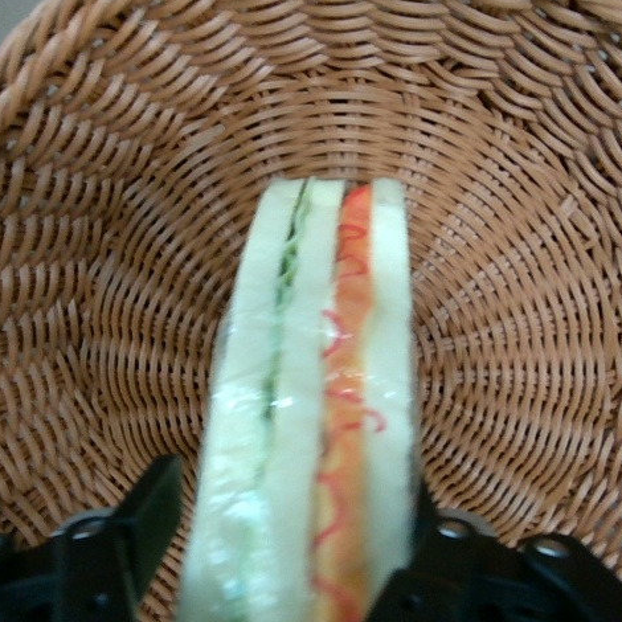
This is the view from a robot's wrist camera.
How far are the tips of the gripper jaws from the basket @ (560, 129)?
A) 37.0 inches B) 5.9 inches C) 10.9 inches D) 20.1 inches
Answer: B
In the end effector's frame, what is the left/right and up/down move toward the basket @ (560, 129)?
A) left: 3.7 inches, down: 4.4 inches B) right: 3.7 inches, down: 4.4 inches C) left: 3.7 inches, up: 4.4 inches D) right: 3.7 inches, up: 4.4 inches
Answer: D
